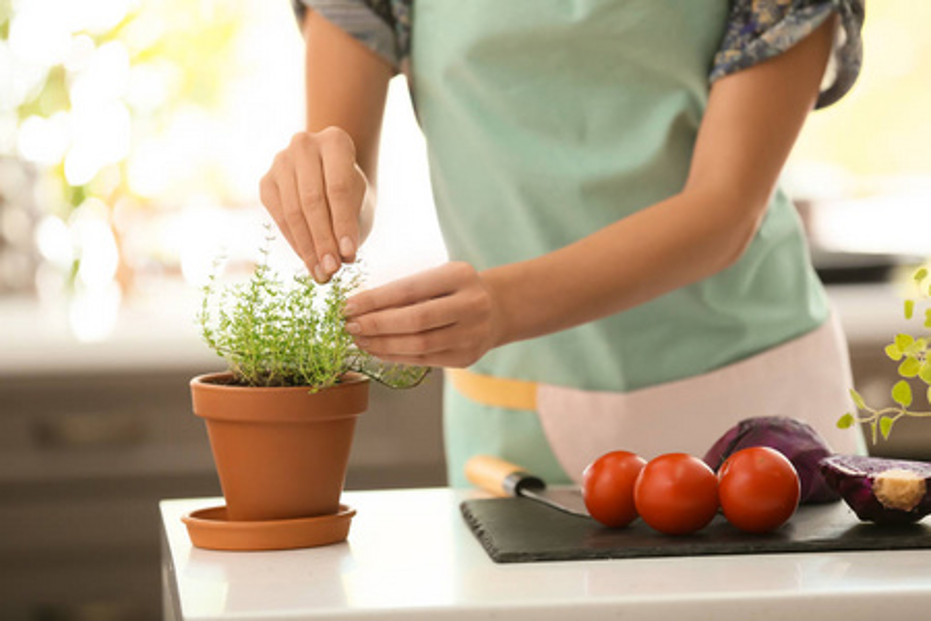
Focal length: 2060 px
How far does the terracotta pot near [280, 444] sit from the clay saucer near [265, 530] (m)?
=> Approx. 0.066 metres.
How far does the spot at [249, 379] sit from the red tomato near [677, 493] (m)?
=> Approx. 0.335 metres.
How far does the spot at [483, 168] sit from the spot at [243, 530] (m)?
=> Approx. 0.547 metres.
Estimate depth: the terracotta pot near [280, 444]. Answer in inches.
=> Approx. 60.8 inches.
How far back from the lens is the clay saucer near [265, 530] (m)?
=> Approx. 1.543 metres.
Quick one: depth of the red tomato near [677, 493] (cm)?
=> Approx. 152.3 centimetres.
